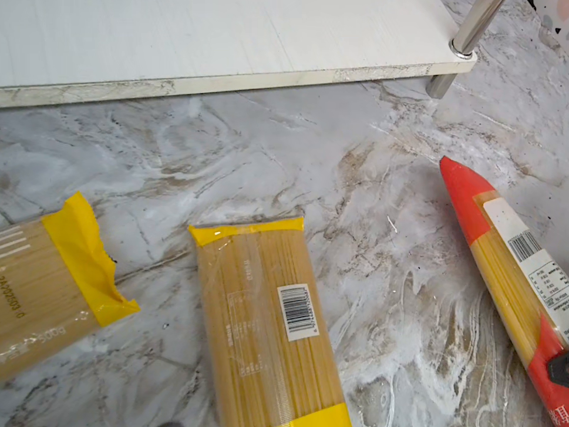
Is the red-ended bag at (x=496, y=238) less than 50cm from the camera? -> Yes
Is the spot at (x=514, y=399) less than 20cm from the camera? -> No
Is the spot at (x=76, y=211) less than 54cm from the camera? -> Yes
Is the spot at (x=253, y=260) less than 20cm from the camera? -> No
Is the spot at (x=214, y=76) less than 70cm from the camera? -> Yes
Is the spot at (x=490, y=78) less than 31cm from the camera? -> No
